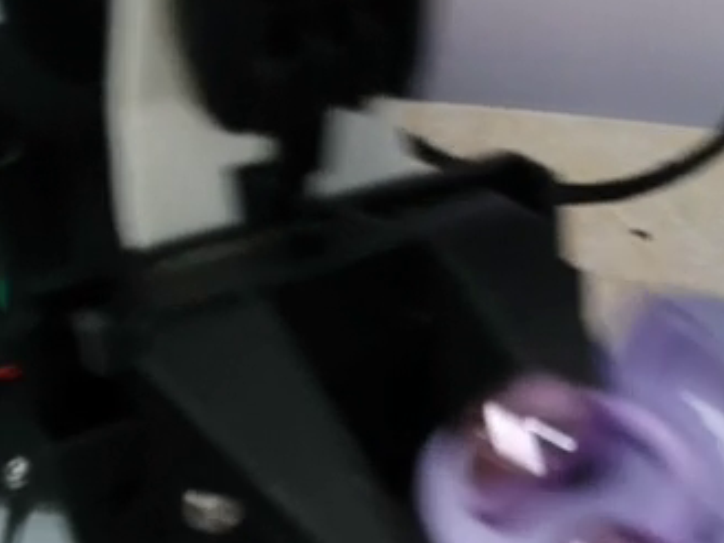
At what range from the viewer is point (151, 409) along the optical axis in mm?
159

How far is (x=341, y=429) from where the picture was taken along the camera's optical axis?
14.7 cm

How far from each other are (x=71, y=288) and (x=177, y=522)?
40 mm

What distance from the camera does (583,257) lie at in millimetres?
558

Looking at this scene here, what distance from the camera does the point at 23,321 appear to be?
172 millimetres

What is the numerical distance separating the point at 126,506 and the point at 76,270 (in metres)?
0.039

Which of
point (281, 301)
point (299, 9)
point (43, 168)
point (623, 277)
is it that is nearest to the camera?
point (299, 9)

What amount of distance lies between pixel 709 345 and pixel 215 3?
7.3 cm

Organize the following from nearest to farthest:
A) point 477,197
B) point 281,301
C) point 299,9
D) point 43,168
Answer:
point 299,9 < point 281,301 < point 477,197 < point 43,168

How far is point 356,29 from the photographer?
0.151 meters

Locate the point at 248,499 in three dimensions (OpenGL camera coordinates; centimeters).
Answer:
(-1.5, -3.0, -14.7)

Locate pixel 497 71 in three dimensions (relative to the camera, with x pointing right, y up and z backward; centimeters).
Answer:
(8.1, 12.1, -67.0)

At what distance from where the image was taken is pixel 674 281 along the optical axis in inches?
21.67

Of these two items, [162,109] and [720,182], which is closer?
[162,109]

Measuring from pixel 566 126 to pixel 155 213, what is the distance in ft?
1.532

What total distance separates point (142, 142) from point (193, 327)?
0.119 ft

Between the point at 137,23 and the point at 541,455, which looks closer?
the point at 541,455

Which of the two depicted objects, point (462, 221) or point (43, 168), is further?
point (43, 168)

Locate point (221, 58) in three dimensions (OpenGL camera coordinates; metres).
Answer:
(-0.018, 0.028, -0.146)

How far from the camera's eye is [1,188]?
0.929 feet

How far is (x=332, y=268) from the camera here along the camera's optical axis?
0.170 m

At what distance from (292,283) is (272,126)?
0.024 metres

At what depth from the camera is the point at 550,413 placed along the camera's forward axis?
4.72 inches
